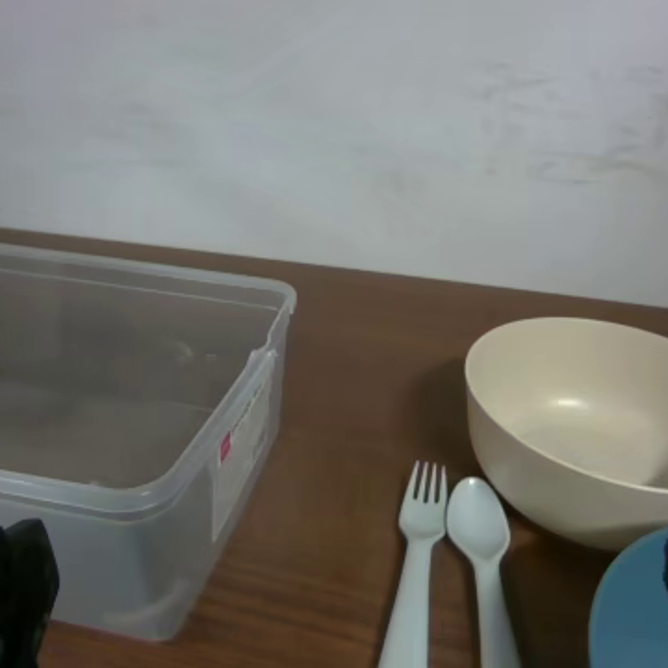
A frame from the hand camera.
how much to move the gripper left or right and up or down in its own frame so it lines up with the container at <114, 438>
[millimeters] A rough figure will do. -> left by 147, down by 147
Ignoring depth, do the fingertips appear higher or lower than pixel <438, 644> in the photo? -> higher
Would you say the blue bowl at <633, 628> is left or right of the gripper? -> right
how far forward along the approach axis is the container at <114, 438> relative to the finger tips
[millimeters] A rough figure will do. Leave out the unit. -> 243
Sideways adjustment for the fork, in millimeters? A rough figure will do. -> right by 41
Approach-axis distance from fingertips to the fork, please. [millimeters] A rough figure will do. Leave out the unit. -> 188
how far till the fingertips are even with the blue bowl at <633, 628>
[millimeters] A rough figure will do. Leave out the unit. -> 89
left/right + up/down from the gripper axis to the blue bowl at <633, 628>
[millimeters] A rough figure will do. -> right by 109, down by 126
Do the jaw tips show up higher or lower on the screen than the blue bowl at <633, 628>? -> higher
